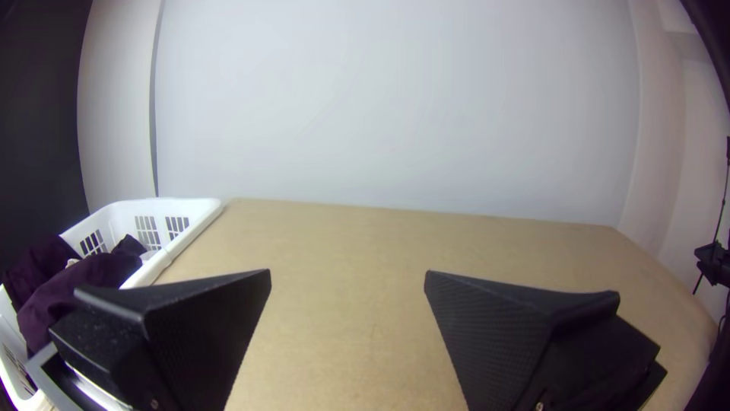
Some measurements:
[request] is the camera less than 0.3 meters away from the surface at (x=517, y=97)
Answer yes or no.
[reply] No
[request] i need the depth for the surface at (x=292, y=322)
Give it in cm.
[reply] In this image, the depth of the surface at (x=292, y=322) is roughly 24.6 centimeters.
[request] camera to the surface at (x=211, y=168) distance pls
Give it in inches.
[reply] The surface at (x=211, y=168) is at a depth of 26.7 inches.
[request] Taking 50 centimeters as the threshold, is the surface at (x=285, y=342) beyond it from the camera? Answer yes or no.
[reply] No
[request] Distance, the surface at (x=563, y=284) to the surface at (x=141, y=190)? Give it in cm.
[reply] A straight line from the surface at (x=563, y=284) to the surface at (x=141, y=190) would be 117.6 centimeters long.
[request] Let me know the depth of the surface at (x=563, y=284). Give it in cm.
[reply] In this image, the depth of the surface at (x=563, y=284) is roughly 30.5 centimeters.
